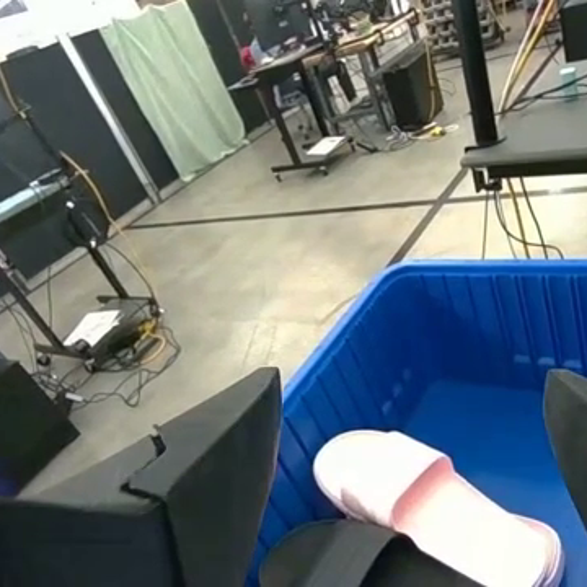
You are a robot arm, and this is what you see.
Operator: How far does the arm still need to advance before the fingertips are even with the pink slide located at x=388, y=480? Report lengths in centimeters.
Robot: 33.0 cm
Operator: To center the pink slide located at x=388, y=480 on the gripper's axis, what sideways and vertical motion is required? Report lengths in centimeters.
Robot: 1.0 cm right; 28.9 cm down
